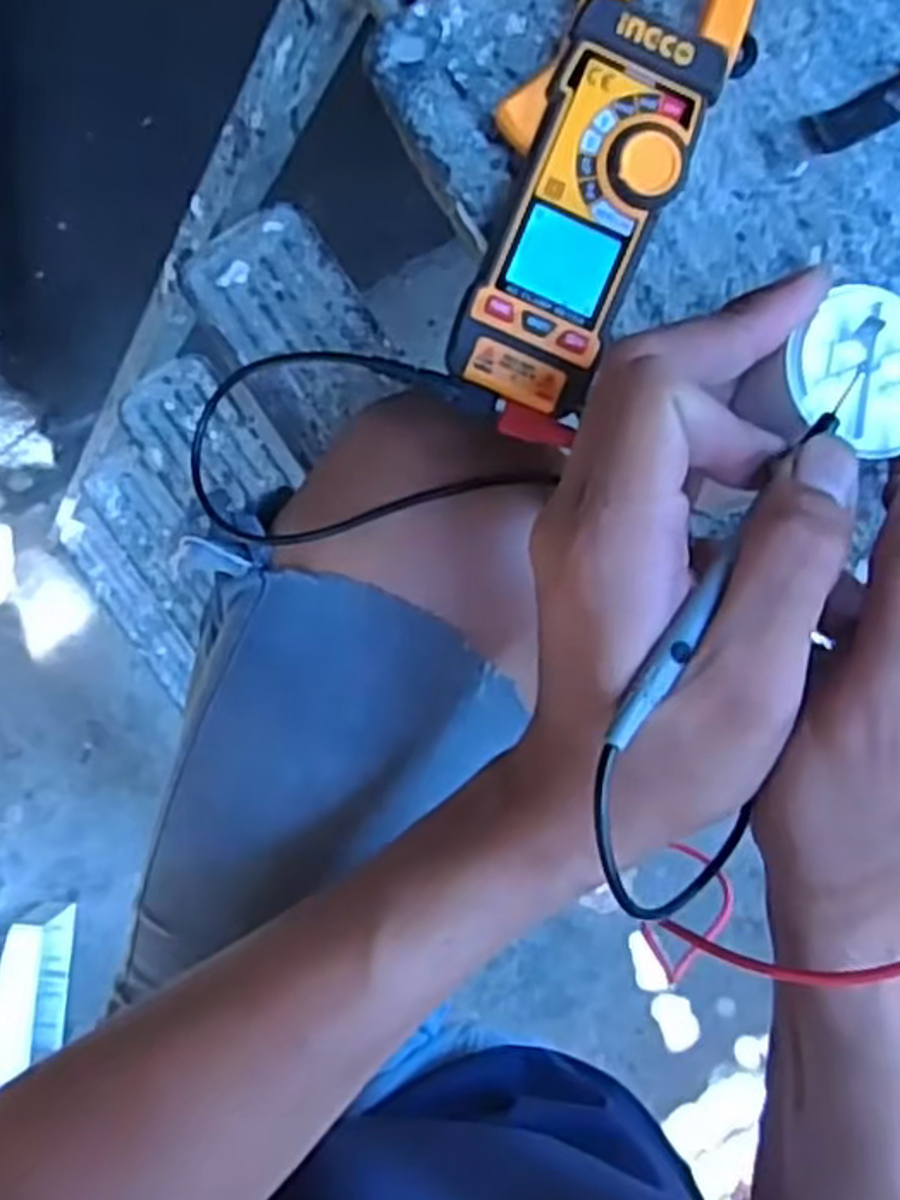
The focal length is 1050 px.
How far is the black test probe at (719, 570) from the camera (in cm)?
27.6
